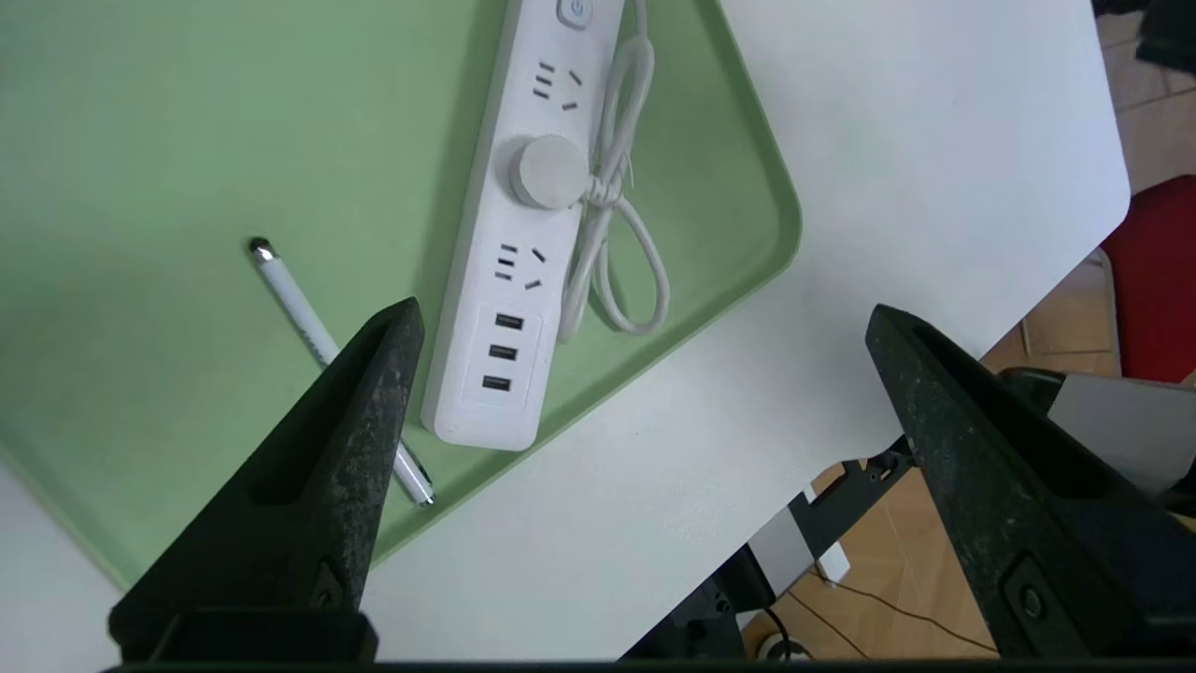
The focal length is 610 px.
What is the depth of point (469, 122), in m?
0.29
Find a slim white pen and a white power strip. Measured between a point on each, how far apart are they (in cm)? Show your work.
Slim white pen: pixel (408, 470), depth ~ 27.9 cm
White power strip: pixel (500, 314), depth ~ 27.1 cm
Gap across the image ~ 8.4 cm
Depth gap = 27.9 - 27.1 = 0.8 cm
Straight-line distance = sqrt(gap across the image**2 + depth gap**2) = sqrt(8.4**2 + 0.8**2) = 8.4 cm
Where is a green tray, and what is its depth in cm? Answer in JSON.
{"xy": [218, 120], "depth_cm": 24.7}
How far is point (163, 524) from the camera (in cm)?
24.4
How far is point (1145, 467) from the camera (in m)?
0.39
